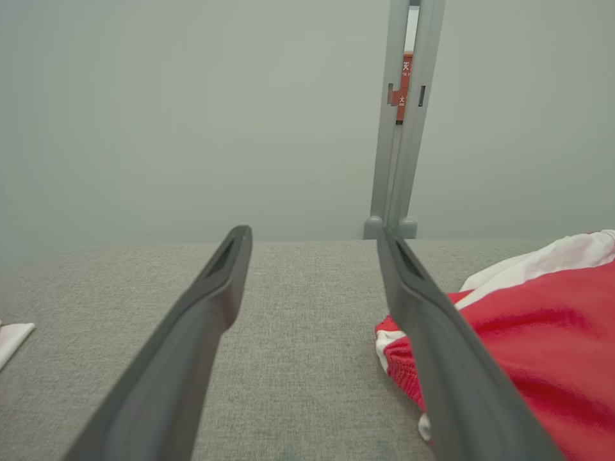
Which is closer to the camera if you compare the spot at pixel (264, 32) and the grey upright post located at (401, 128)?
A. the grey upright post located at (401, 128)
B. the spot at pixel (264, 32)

B

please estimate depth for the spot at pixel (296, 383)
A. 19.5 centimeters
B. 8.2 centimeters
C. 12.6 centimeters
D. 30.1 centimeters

A

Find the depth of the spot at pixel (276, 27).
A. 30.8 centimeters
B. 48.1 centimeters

B

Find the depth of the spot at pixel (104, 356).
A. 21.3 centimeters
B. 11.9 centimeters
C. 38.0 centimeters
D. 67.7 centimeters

A

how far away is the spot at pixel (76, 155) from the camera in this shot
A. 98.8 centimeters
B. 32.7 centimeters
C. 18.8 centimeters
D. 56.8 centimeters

D

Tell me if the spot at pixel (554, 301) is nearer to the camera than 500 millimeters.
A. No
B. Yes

B

